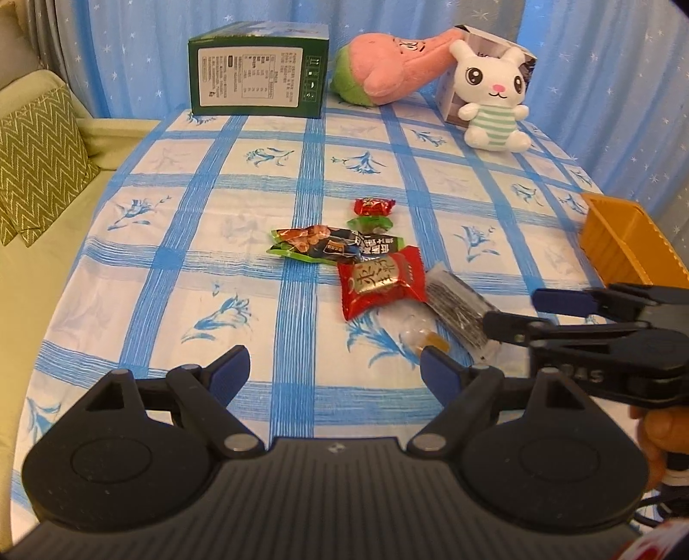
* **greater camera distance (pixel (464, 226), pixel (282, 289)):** Pixel (464, 226).
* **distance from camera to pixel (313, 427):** 185 millimetres.
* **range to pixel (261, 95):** 410 millimetres.
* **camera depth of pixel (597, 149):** 616 millimetres.
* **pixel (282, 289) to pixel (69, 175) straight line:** 979 millimetres.
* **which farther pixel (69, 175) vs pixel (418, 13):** Pixel (69, 175).
